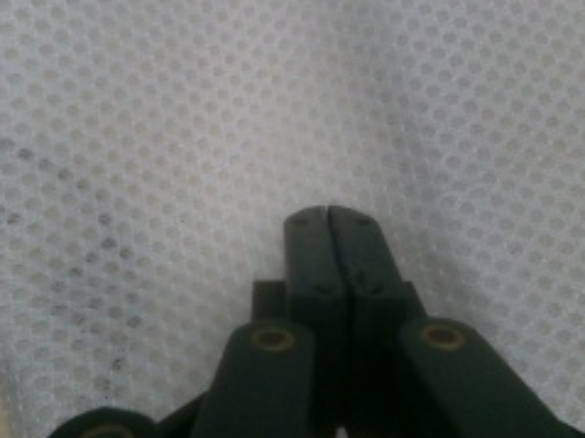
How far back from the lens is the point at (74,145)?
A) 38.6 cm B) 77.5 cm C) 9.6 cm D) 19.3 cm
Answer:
C
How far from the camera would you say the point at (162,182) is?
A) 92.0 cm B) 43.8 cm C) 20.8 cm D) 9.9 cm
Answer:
D
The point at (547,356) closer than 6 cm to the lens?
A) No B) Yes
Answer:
A
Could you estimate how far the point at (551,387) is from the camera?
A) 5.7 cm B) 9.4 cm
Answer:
B
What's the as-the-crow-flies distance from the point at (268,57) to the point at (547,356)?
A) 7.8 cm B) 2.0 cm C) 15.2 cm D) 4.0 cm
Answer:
A
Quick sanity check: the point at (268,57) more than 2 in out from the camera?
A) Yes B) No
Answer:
A
